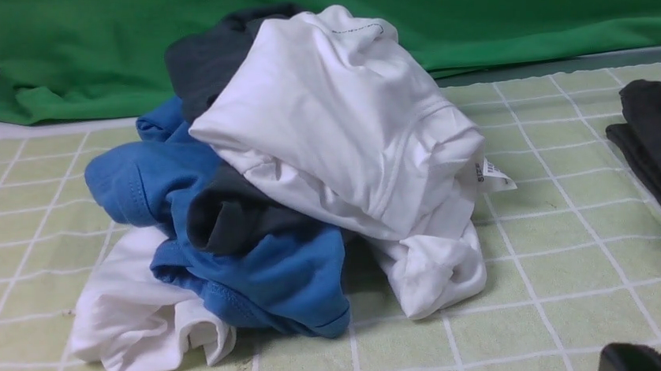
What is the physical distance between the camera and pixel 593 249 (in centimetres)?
38.5

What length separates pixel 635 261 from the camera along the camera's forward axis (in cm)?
37.1

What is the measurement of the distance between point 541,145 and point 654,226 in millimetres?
115

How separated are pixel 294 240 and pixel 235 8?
0.321 meters

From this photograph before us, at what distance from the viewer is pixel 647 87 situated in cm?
48.9

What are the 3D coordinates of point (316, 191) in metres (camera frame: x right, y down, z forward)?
(-0.007, 0.003, 0.352)

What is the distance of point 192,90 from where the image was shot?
0.422m

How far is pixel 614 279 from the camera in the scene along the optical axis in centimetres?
36.1

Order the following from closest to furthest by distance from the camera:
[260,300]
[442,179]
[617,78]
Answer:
[260,300], [442,179], [617,78]

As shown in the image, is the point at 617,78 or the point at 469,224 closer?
the point at 469,224

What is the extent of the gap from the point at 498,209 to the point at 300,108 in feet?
0.478

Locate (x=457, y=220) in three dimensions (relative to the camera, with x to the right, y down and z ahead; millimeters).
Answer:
(70, 19, 387)

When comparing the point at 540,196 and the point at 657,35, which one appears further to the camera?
the point at 657,35

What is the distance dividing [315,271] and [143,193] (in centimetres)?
9.0

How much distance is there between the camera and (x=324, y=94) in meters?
0.375

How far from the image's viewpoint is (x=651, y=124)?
458mm

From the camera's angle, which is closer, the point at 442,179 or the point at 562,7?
the point at 442,179

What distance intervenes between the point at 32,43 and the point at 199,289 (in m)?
0.372

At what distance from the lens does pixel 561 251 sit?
1.266ft

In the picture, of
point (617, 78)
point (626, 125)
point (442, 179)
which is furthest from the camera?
point (617, 78)

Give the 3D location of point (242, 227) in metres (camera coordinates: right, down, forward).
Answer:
(-0.040, 0.019, 0.330)

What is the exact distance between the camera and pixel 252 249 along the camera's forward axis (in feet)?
1.101

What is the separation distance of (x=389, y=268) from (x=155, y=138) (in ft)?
0.628
